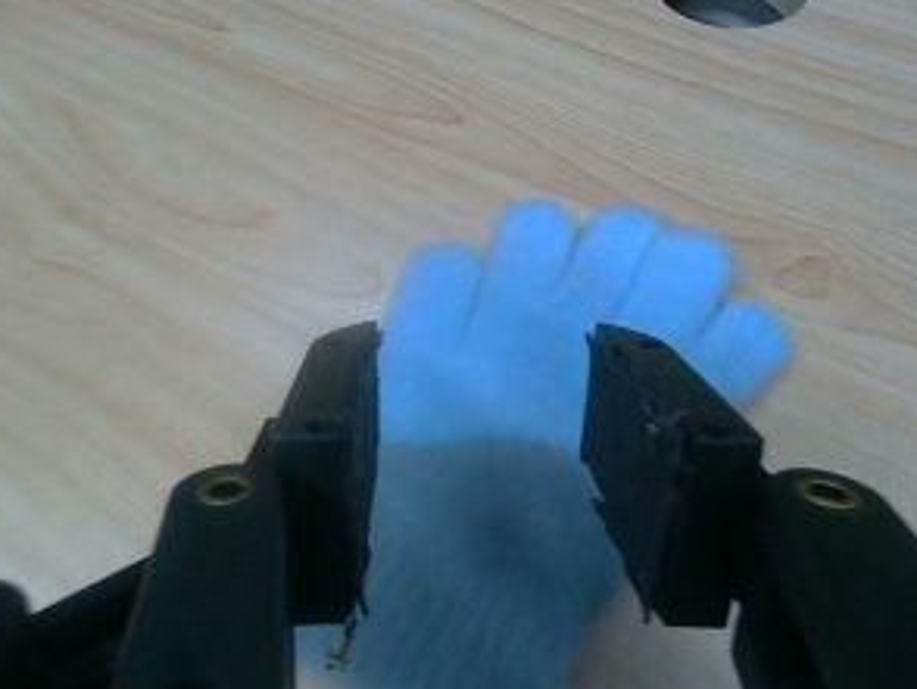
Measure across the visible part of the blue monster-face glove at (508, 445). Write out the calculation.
Real span ≈ 12.7 cm
Endpoints: (351, 681), (657, 222)
Apparent span = √((657 - 351)² + (681 - 222)²) = 552 px
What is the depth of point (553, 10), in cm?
22.9
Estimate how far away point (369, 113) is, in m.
0.210
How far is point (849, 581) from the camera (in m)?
0.057
